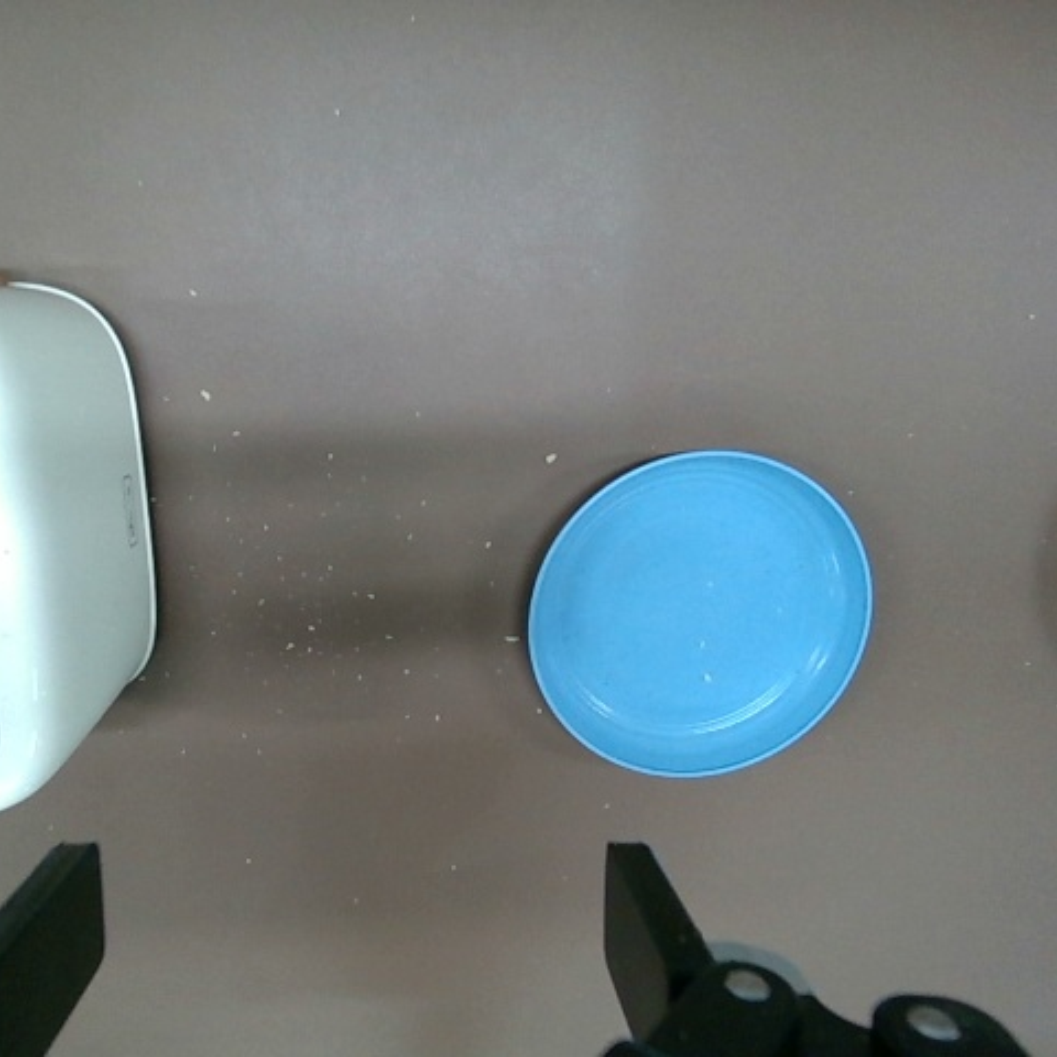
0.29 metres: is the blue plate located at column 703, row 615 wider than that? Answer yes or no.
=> no
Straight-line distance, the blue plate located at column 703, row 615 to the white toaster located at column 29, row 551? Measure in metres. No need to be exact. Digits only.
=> 0.37
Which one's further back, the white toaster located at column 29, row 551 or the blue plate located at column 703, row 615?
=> blue plate
